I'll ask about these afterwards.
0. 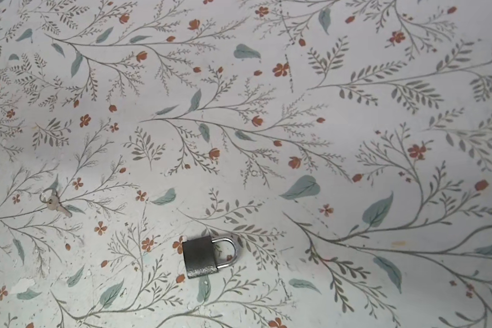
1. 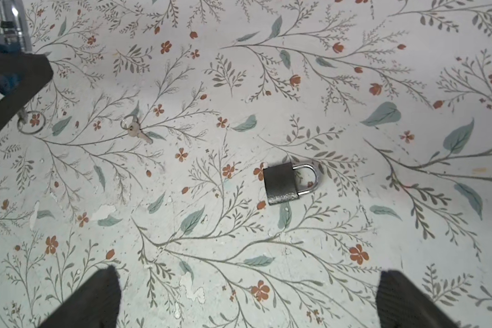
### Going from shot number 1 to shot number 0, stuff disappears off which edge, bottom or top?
Bottom.

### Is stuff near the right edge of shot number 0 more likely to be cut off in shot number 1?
Yes.

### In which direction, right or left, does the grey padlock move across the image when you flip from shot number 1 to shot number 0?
Left.

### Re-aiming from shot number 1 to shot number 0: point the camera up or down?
Up.

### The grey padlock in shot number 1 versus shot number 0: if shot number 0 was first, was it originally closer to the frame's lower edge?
Yes.

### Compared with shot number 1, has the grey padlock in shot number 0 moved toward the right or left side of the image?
Left.

